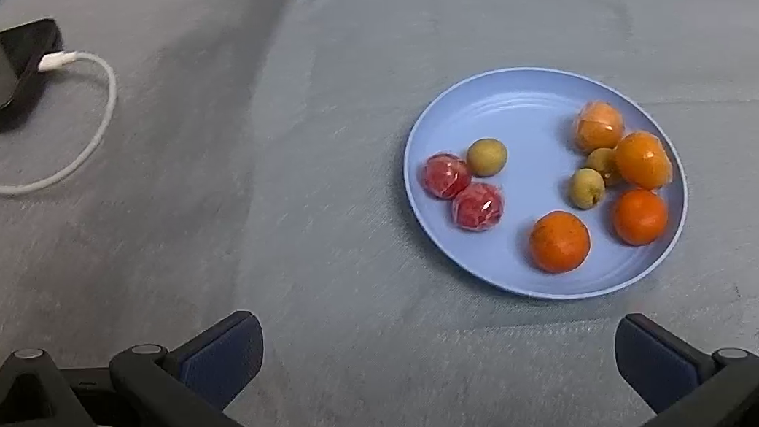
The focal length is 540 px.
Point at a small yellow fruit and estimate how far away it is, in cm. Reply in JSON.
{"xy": [586, 191], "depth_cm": 36.7}
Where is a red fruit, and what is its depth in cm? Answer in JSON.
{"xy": [444, 171], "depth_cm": 36.7}
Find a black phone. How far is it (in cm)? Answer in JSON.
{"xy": [3, 73], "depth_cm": 21.8}
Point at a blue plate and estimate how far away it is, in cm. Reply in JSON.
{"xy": [529, 109], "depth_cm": 42.8}
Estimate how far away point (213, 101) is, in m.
0.35
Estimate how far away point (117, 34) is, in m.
0.28
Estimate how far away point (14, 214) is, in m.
0.20
